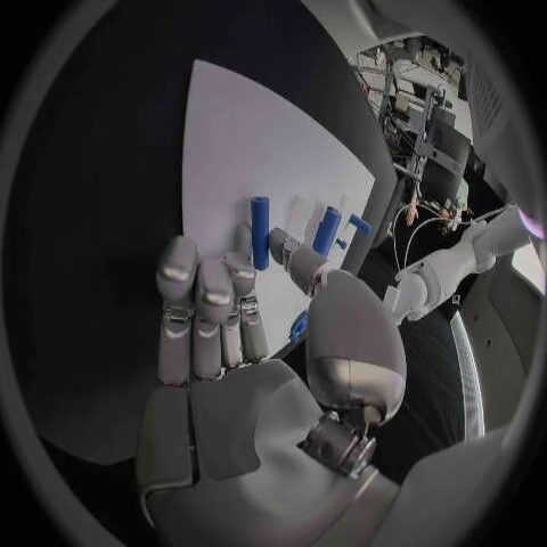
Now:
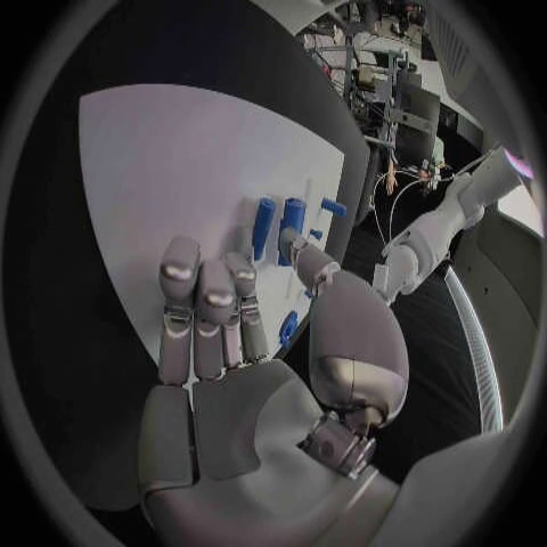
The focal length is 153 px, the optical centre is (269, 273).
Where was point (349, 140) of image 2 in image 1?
[379, 164]
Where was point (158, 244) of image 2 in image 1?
[229, 212]
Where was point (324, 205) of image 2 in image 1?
[352, 220]
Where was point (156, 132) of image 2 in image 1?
[248, 122]
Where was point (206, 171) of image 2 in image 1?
[276, 166]
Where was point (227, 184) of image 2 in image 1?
[287, 181]
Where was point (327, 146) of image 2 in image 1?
[362, 168]
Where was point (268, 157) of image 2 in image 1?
[318, 168]
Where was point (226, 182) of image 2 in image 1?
[286, 180]
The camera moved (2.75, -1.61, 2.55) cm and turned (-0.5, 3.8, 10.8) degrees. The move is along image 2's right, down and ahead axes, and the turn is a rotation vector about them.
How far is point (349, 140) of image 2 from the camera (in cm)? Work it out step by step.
Same point in image 1: (379, 164)
Lens distortion: too large to triangulate
Estimated depth ~ 27.3 cm
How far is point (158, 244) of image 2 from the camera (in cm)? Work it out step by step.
Same point in image 1: (229, 212)
Lens distortion: too large to triangulate
Estimated depth ~ 8.5 cm
